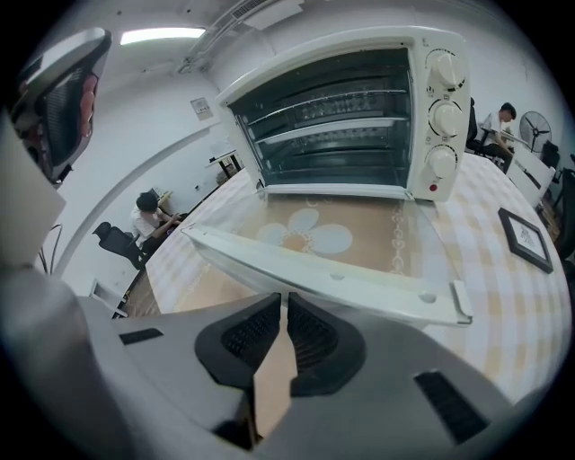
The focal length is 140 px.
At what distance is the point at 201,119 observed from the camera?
230.3 cm

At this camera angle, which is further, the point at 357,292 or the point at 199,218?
the point at 199,218

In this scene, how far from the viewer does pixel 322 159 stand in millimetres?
380

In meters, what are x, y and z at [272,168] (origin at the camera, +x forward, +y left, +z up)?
(0.354, 0.045, 0.168)

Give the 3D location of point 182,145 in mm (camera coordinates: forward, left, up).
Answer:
(2167, 2258, 1768)

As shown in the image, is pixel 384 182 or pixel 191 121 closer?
pixel 384 182

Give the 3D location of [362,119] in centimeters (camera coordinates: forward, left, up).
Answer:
(15.7, -11.2, 16.6)

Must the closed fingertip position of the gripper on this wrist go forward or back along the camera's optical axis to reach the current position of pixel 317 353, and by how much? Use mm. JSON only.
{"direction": "back", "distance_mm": 40}

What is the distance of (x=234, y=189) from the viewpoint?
0.511m

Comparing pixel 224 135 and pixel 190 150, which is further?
pixel 224 135

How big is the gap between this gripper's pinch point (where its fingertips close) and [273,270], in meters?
0.019

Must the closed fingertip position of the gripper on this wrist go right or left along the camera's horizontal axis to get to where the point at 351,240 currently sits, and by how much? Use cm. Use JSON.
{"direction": "right", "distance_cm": 10.4}

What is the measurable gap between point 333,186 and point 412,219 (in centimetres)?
15.7

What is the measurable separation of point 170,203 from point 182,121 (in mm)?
1789

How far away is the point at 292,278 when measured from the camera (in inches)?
4.25

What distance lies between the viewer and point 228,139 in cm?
176.5

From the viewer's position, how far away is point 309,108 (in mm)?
329

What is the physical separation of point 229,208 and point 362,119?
397 millimetres

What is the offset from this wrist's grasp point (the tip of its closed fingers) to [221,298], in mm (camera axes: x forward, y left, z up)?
(84, 102, -60)

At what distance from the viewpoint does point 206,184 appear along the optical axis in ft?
9.364

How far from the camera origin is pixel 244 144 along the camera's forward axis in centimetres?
27.0

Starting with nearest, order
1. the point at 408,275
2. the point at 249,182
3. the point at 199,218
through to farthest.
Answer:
the point at 408,275 < the point at 199,218 < the point at 249,182

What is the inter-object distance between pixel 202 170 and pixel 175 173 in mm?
649

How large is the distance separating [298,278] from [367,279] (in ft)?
0.185

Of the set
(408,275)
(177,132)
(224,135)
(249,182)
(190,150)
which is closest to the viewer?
(408,275)

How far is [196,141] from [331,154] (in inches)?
137.05

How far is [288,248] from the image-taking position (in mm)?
221
